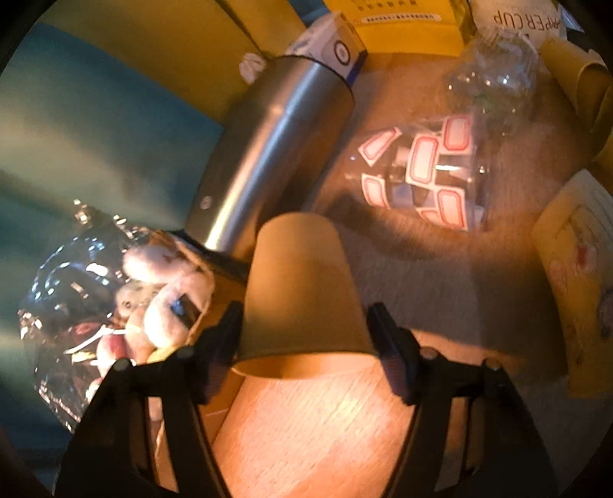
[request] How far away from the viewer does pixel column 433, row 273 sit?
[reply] roughly 4.5 in
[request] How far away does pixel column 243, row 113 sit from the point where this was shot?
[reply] roughly 5.6 in
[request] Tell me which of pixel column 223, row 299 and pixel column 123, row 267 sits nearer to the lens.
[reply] pixel column 223, row 299
